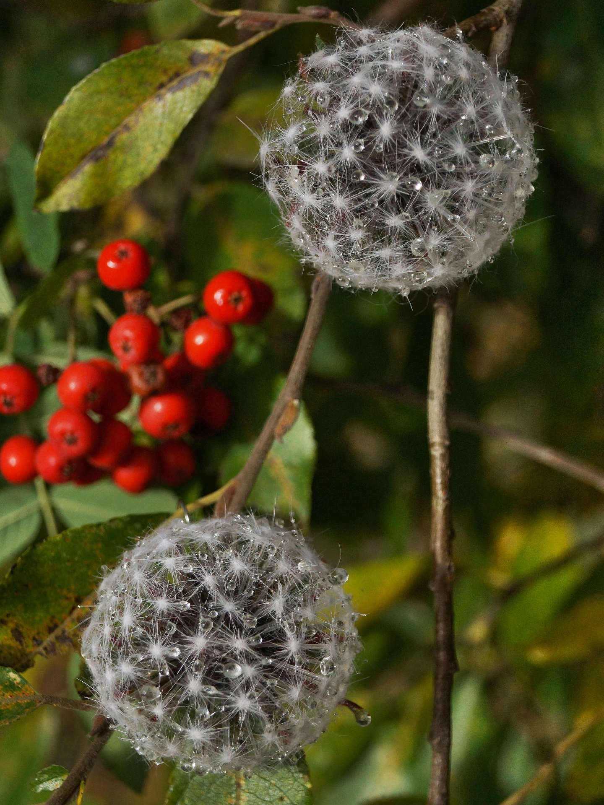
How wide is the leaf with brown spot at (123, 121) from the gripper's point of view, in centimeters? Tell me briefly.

Close to 1.8 centimetres.

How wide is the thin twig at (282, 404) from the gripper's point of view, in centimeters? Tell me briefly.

Close to 0.3 centimetres.

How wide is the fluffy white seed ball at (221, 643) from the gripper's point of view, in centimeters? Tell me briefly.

Close to 3.5 centimetres.

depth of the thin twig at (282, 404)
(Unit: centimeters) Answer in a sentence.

The depth is 15.1 centimetres.

